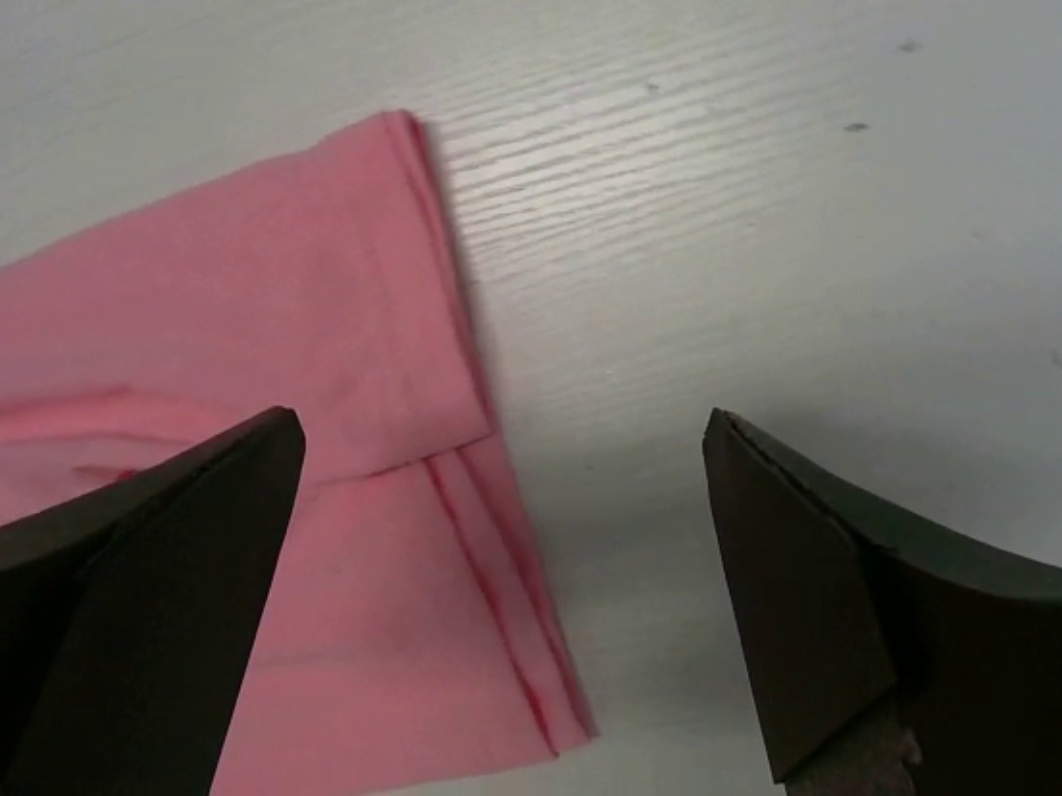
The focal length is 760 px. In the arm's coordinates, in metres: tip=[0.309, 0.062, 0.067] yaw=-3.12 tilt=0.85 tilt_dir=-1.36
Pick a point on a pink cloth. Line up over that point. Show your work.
Pink cloth: pixel (291, 281)
Spot straight below the gripper: (554, 394)
Gap right in the picture ≈ -0.077 m
Gap up in the picture ≈ 0.031 m
Picture right, in the arm's axes = (cos(yaw), sin(yaw)) = (cos(-3.12), sin(-3.12)) = (-1.000, -0.022)
Picture up, in the arm's axes = (-sin(yaw), cos(yaw)) = (0.022, -1.000)
Move = gap right × picture right + gap up × picture up = -0.077 × (-1.000, -0.022) + 0.031 × (0.022, -1.000) = (0.078, -0.029) m
Goal = tip + move = (0.309, 0.062) + (0.078, -0.029) = (0.387, 0.033) m
Length of the move = √(0.078² + (-0.029)²) = 0.083 m
Lined up before the move (within 0.02 m)? 0.083 ≥ 0.02, so no
